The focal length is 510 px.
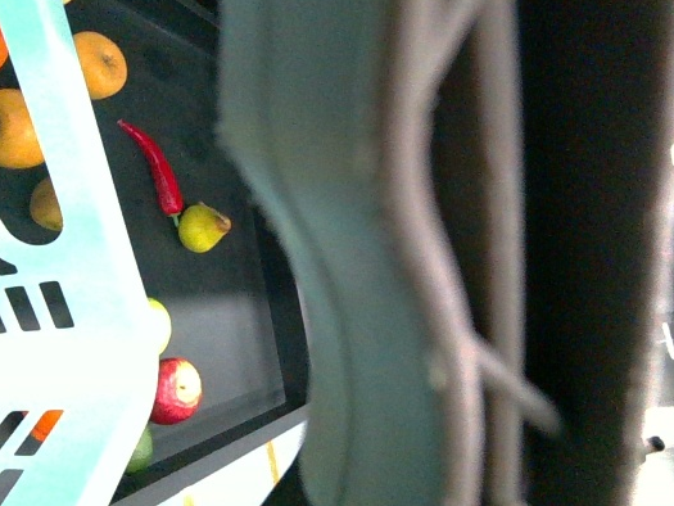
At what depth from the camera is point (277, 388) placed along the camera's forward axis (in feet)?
2.99

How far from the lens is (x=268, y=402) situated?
0.88 meters

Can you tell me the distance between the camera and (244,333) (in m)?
0.87

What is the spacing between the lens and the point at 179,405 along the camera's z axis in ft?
2.01

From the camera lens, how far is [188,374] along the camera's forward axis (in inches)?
25.13
